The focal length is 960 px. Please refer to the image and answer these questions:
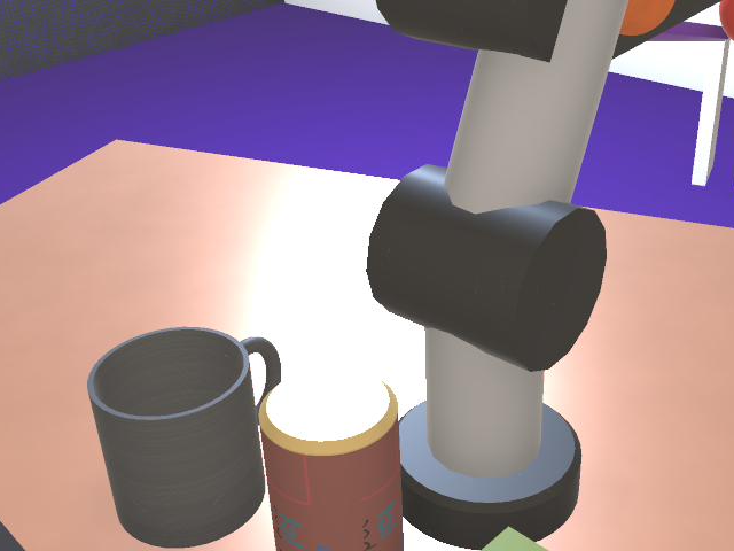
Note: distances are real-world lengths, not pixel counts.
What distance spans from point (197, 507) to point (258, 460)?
0.05 metres

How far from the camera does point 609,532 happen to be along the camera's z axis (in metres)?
0.54

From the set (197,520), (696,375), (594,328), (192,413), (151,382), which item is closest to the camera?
(192,413)

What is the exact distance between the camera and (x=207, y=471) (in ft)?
1.71

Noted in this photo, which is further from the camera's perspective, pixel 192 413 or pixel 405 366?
pixel 405 366

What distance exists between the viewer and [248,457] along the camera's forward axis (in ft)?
1.78

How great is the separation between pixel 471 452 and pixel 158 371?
0.20 m

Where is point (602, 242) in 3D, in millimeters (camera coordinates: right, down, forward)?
(120, -17, 489)

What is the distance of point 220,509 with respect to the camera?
0.54 meters

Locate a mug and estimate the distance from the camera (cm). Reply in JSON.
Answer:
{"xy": [189, 452], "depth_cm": 51.1}

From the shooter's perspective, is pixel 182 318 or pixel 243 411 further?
pixel 182 318

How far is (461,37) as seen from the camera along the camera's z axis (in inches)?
18.35

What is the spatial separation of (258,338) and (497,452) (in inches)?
6.38

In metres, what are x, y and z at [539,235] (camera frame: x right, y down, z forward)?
(0.080, -0.018, 0.443)

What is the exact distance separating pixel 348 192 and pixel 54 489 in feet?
1.49

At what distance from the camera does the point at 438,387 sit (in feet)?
1.69

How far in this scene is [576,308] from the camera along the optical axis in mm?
489

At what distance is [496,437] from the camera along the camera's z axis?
0.51 meters
